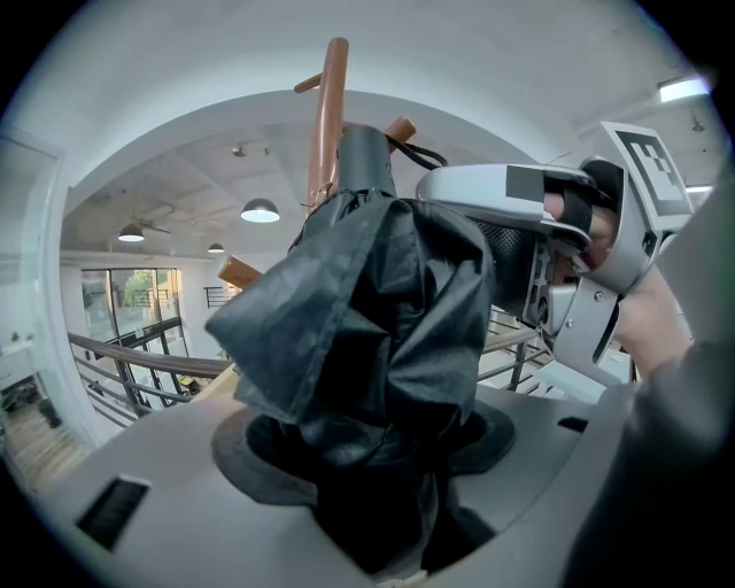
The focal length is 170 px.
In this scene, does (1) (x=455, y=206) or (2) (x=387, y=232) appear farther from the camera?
(1) (x=455, y=206)

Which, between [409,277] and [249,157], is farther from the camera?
[249,157]

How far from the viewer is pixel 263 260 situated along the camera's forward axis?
5626 millimetres

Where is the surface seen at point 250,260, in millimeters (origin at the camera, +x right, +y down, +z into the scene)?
(-4138, -1117, 5470)

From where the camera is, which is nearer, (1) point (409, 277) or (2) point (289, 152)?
(1) point (409, 277)

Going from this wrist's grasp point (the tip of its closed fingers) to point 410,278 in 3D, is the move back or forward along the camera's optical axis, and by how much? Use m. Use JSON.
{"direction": "back", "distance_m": 0.037}

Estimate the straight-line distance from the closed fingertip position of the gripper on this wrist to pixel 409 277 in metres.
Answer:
0.071

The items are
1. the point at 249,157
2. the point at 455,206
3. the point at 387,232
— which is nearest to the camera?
the point at 387,232

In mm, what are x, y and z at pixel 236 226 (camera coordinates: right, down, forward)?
(-4076, -2014, 4465)

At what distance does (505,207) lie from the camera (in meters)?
0.074

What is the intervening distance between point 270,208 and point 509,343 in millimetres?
2812

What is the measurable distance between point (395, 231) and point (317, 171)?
0.134m

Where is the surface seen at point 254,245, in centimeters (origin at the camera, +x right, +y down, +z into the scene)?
(-375.7, -154.5, 510.0)

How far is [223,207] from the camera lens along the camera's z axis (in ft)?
11.359

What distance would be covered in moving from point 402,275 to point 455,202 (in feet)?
0.212

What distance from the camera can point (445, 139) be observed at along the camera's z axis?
81.2 centimetres

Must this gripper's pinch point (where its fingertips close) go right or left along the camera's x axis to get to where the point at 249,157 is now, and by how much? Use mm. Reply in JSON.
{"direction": "left", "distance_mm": 1964}

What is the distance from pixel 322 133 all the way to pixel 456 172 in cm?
14.8

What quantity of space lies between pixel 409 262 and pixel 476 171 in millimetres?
73

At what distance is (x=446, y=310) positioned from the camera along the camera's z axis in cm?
6.7

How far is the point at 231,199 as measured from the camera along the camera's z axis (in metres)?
3.225

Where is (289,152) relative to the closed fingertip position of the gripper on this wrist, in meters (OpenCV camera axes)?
(-1.297, -2.391, 2.191)

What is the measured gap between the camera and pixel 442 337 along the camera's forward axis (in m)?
0.068

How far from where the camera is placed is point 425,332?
6.5 cm

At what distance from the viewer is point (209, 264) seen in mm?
4955

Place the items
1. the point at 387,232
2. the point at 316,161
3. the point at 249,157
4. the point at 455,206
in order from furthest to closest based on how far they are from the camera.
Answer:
the point at 249,157 → the point at 316,161 → the point at 455,206 → the point at 387,232
